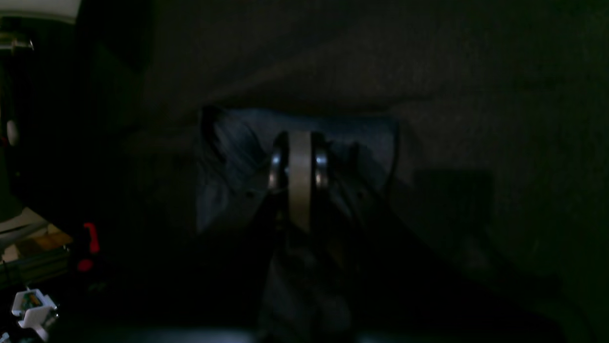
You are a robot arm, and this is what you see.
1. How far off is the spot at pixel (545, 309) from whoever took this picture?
The camera is 6.1 inches from the spot at pixel (545, 309).
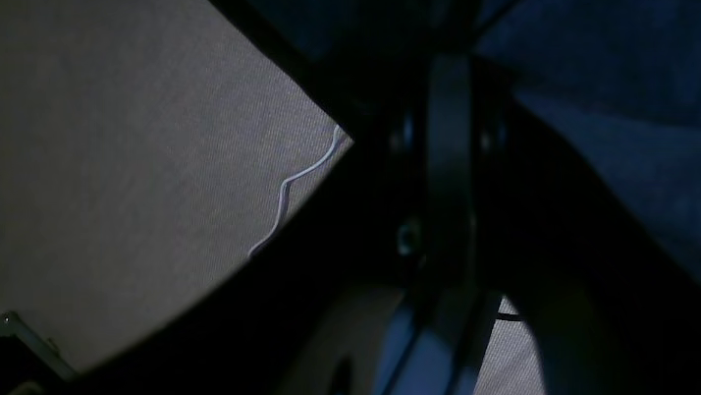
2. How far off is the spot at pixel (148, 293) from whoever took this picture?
The camera is 61.2 inches from the spot at pixel (148, 293).
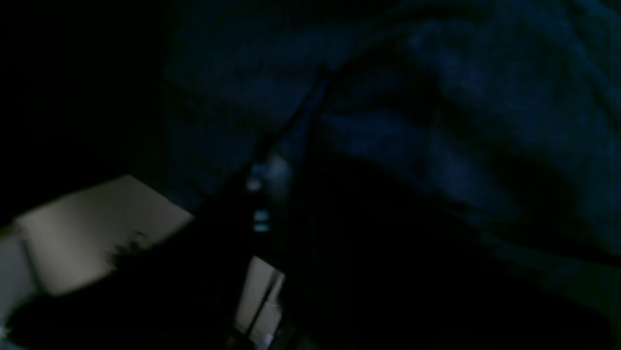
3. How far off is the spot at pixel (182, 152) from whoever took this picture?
The camera is 7.7 inches from the spot at pixel (182, 152).
